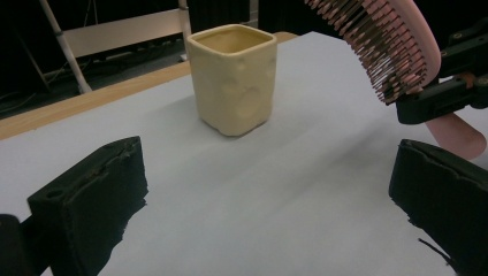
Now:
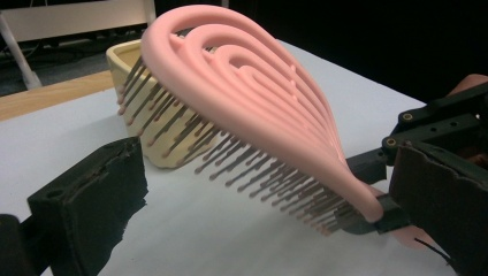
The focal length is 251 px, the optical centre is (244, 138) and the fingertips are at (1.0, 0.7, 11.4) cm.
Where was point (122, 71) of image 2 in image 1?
[206, 55]
